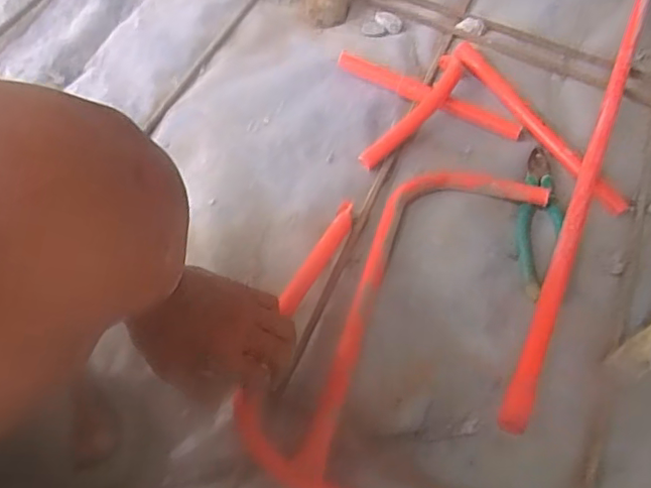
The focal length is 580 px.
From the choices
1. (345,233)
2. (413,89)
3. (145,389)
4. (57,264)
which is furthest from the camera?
(413,89)

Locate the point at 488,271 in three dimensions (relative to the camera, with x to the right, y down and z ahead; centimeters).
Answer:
(17.8, 3.0, 63.7)

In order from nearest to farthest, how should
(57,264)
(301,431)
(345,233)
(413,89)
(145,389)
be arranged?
(57,264), (301,431), (145,389), (345,233), (413,89)

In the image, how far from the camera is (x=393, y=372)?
0.58 m

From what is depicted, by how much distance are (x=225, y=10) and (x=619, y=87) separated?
57.7 cm

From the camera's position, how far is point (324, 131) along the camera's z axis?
74.6 cm

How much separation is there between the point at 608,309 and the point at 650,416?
117 mm

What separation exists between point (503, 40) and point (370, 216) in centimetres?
37.3

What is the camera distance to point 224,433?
22.20 inches

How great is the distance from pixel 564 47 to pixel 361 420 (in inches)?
24.35

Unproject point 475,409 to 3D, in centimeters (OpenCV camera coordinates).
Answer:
(14.3, 15.8, 55.6)

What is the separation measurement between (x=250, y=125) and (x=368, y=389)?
1.227ft

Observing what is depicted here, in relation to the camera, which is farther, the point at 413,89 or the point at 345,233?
the point at 413,89

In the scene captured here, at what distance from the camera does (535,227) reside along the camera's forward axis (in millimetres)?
683

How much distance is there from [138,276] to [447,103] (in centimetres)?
61.5

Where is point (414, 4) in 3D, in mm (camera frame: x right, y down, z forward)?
(135, -362, 882)

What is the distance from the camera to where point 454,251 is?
0.65 metres

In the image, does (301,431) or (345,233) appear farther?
(345,233)

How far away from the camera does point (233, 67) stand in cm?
82.9

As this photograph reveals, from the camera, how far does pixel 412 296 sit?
0.61 metres

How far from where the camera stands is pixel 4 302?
0.670 feet

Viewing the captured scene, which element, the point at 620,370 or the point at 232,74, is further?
the point at 232,74

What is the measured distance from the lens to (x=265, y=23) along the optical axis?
88.9 centimetres
